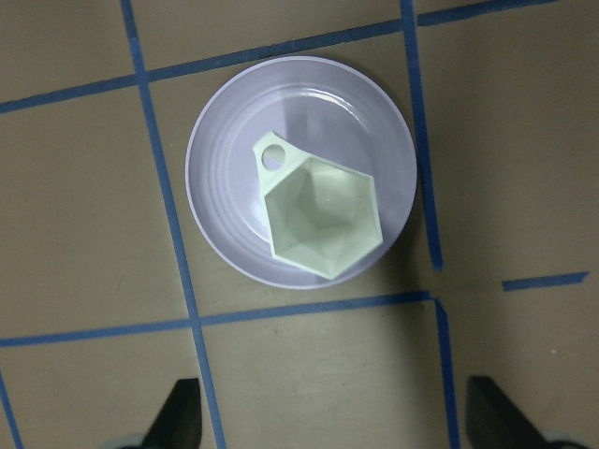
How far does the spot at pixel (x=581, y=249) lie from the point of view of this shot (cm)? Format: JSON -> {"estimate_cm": 38.5}
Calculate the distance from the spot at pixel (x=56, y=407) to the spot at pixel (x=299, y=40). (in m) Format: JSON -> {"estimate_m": 0.468}
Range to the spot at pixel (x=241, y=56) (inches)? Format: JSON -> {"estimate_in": 15.3}
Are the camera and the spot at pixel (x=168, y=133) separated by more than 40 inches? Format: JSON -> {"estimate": false}
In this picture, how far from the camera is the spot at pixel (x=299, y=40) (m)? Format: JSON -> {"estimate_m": 0.380}
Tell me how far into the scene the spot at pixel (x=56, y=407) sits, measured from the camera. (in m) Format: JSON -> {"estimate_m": 0.483}
